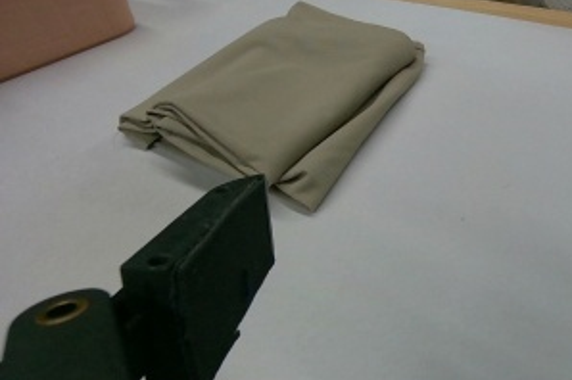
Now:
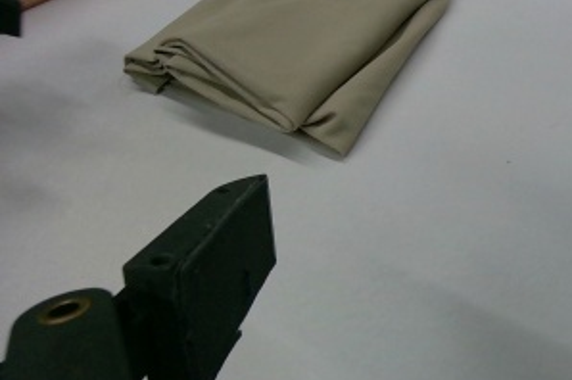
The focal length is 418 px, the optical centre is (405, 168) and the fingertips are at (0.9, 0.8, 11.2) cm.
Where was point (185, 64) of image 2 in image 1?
[173, 125]
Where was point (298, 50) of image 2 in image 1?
[277, 114]
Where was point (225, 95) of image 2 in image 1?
[208, 153]
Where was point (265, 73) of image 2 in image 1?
[245, 135]
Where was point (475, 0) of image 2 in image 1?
[445, 70]
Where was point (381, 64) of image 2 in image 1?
[352, 127]
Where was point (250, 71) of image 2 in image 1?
[231, 133]
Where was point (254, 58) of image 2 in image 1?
[236, 121]
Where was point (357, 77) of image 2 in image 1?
[330, 140]
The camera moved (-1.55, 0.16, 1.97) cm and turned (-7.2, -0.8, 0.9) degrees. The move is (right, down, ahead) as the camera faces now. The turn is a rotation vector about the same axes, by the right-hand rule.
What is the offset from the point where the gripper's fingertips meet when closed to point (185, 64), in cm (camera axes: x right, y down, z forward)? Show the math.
Same point in image 1: (173, 125)
Lens distortion: small, but the point shifts too little to triangulate reliably
Estimated depth: about 20.4 cm
Right of the camera = (x - centre x) * depth / focal length = (185 - 405) * 20.4 / 418 = -10.7 cm
Down from the camera = (y - centre y) * depth / focal length = (64 - 168) * 20.4 / 418 = -5.1 cm
From the fingertips = (right, down, depth) - fingertips = (-10.7, -5.1, 20.4) - (0.9, 0.8, 11.2) = (-11.6, -5.9, 9.2) cm
Between the fingers? no
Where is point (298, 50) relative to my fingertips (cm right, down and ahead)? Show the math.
Same point in image 1: (277, 114)
Lens distortion: small
Without the rotation = (277, 114) rotated by (7.2, 0.8, -0.9) degrees = (279, 62)
Disparity in x = 279 - 298 = -19 px
Pixels from centre = 279 - 405 = -126 px
Depth = (focal length * move right - pixels from centre * move ahead) / disparity = (418 * (-1.55) - (-126) * 1.97) / (-19) = (-647.9 - (-248.22)) / (-19) = -399.68 / (-19) = 21.0 cm
Right of the camera = (x - centre x) * depth / focal length = (298 - 405) * 21.0 / 418 = -5.4 cm
Down from the camera = (y - centre y) * depth / focal length = (50 - 168) * 21.0 / 418 = -5.9 cm
From the fingertips = (right, down, depth) - fingertips = (-5.4, -5.9, 21.0) - (0.9, 0.8, 11.2) = (-6.3, -6.7, 9.8) cm
Between the fingers? no
